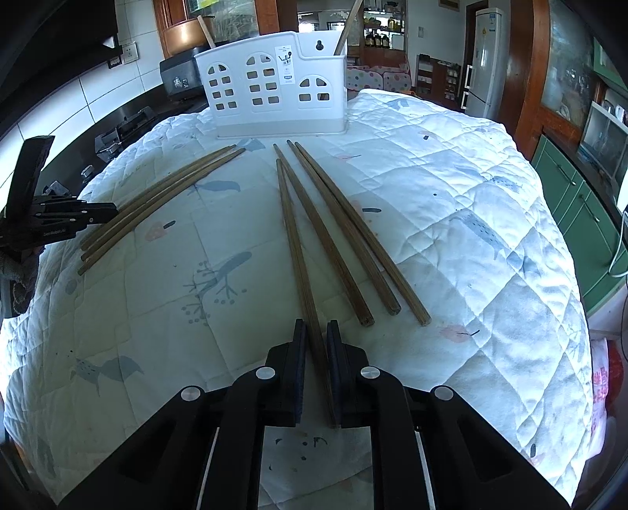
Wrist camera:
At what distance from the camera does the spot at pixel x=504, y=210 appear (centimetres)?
17cm
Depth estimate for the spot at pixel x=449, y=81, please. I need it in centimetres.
257cm
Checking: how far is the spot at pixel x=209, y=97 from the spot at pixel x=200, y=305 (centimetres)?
29cm
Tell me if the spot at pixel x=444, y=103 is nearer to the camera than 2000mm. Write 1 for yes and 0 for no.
0
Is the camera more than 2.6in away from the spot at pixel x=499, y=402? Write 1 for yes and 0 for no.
1
